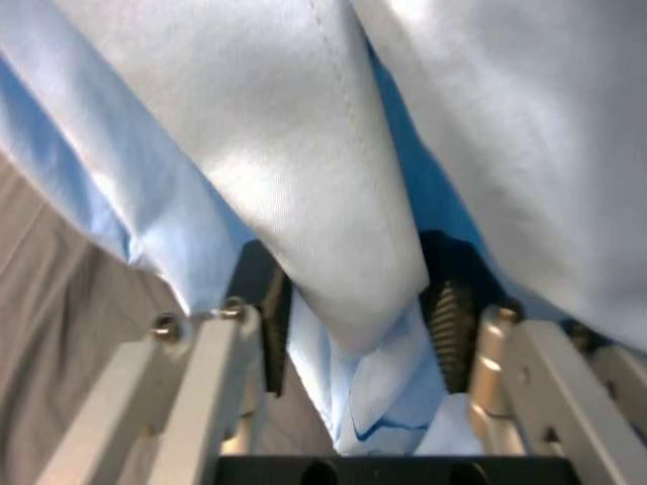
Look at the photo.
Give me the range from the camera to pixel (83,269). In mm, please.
306
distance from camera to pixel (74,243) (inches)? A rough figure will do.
12
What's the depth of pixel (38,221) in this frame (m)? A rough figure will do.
0.33
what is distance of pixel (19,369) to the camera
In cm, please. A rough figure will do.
27
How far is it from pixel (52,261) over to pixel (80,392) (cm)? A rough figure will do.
11
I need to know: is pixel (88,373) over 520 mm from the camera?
no
